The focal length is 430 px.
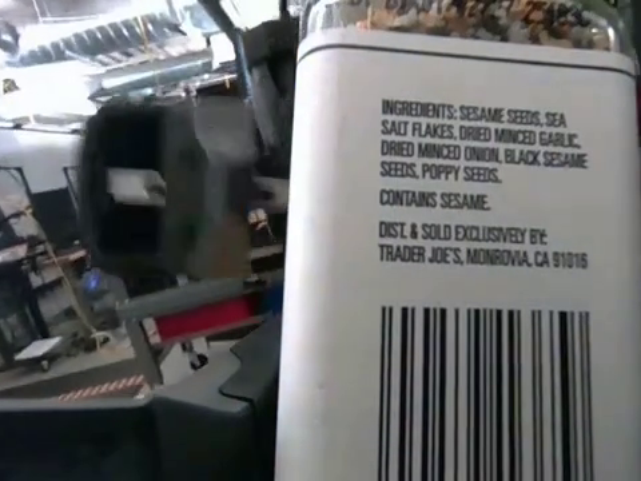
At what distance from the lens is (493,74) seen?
2.44 inches

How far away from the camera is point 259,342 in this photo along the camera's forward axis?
0.260 ft

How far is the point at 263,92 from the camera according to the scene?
0.793 ft

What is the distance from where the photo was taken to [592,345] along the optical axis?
0.189ft

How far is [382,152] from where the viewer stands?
6.0cm

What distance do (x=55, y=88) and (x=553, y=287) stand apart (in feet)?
18.503

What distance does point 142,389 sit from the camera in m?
2.917

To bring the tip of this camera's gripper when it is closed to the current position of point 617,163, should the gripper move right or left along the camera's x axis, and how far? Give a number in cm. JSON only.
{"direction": "right", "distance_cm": 2.4}

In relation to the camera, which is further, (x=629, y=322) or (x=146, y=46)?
(x=146, y=46)

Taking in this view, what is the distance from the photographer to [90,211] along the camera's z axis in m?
0.147

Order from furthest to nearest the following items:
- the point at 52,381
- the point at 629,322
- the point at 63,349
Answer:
the point at 63,349 → the point at 52,381 → the point at 629,322

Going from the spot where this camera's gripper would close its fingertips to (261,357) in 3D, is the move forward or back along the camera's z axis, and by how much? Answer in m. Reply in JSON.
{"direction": "back", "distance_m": 0.035}

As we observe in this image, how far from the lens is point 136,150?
0.514 ft

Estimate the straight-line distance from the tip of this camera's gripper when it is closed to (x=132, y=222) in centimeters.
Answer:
10.0

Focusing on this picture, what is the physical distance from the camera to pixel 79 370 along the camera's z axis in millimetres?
3551

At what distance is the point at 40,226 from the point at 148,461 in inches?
186.95

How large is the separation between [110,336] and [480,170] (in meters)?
4.558

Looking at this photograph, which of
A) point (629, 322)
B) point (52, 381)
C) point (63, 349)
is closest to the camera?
point (629, 322)

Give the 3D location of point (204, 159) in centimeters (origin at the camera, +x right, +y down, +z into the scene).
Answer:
(-3.8, -2.7, 15.0)

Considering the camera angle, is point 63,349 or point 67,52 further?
point 67,52

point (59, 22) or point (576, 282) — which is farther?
point (59, 22)

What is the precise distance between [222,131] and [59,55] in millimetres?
5299

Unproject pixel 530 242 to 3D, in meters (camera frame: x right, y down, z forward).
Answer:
(0.030, 0.000, 0.060)

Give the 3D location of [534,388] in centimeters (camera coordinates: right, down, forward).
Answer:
(3.0, 2.1, 5.7)

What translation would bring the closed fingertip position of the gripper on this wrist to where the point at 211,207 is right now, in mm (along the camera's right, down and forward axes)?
(-57, -31, 43)

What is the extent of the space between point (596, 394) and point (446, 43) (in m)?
0.055

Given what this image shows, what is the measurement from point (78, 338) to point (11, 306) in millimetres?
630
